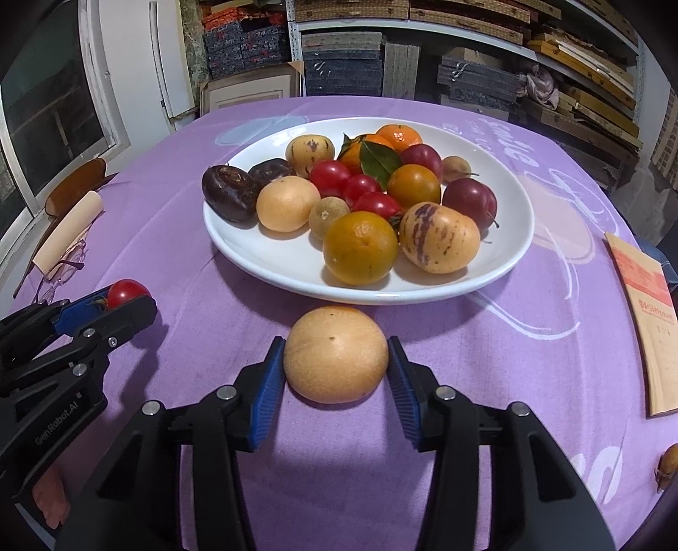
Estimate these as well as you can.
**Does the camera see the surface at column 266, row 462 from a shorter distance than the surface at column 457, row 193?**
Yes

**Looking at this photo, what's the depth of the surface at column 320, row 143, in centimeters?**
I'd say 19.4 centimeters.

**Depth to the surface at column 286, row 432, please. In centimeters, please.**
Estimated at 10.6 centimeters.

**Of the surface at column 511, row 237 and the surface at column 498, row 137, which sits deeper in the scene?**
The surface at column 498, row 137 is farther.

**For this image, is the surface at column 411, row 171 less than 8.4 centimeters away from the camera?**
No

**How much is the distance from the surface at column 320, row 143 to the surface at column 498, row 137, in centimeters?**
Around 37.9 centimeters, point to point.

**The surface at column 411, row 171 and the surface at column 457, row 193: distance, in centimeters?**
I'd say 3.4 centimeters.

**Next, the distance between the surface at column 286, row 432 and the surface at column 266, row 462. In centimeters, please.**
Around 1.9 centimeters, point to point.

